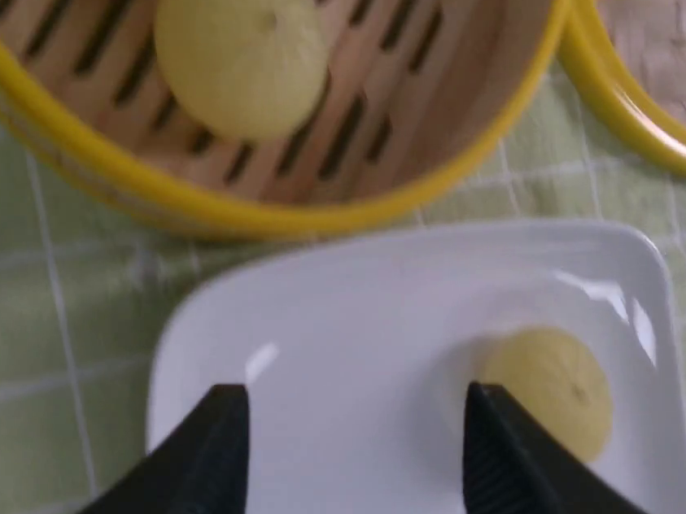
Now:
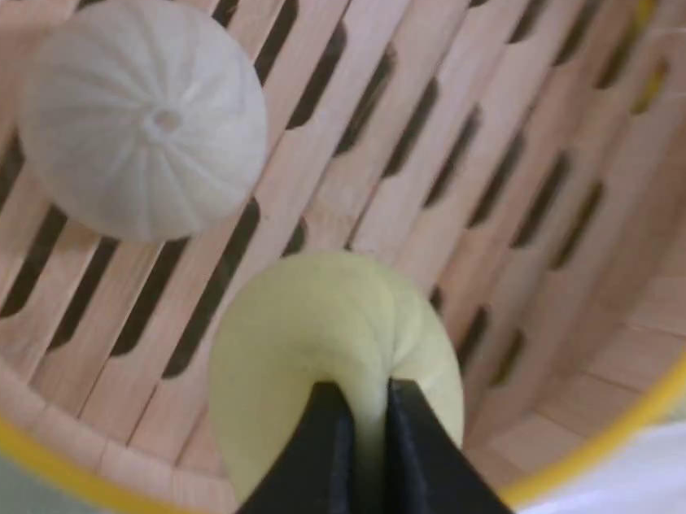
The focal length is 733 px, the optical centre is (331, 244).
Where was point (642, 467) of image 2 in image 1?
[470, 255]
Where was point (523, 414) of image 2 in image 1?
[386, 183]
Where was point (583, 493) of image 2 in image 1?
[426, 271]
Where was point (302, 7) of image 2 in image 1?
out of view
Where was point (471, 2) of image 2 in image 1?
out of view
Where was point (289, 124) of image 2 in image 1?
out of view
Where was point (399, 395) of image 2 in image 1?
on the gripper
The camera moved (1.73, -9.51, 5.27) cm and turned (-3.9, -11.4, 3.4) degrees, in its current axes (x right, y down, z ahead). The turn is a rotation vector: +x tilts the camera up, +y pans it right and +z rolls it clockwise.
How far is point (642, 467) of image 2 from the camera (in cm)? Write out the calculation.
Same point in image 1: (470, 255)
Lens distortion: small
With the camera's turn undone = (470, 255) rotated by (3.9, 11.4, -3.4) degrees = (628, 191)
Disparity in y = 191 - 467 = -276 px
Pixels from centre = 191 - 244 = -53 px
Depth = (focal length × move down - pixels from centre × move ahead) / disparity = (733 × (-9.51) - (-53) × 5.27) / (-276) = (-6970.83 - (-279.31)) / (-276) = -6691.52 / (-276) = 24.2 cm
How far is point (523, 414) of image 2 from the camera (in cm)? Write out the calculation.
Same point in image 1: (386, 183)
Lens distortion: small
With the camera's turn undone = (386, 183) rotated by (3.9, 11.4, -3.4) degrees = (533, 121)
Disparity in y = 121 - 414 = -293 px
Pixels from centre = 121 - 244 = -123 px
Depth = (focal length × move down - pixels from centre × move ahead) / disparity = (733 × (-9.51) - (-123) × 5.27) / (-293) = (-6970.83 - (-648.21)) / (-293) = -6322.62 / (-293) = 21.6 cm
